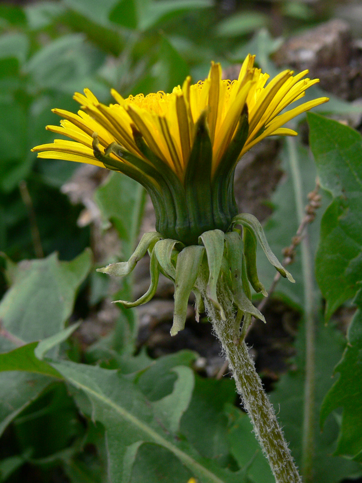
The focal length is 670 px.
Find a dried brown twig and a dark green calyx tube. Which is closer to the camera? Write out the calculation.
Dried brown twig: at (286, 256), depth: about 11.8 cm
Dark green calyx tube: at (199, 195), depth: about 8.5 cm
Depths: 8.5 < 11.8
Closer: dark green calyx tube
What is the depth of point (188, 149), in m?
0.081
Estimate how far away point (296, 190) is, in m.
0.145
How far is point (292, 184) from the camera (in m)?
0.147
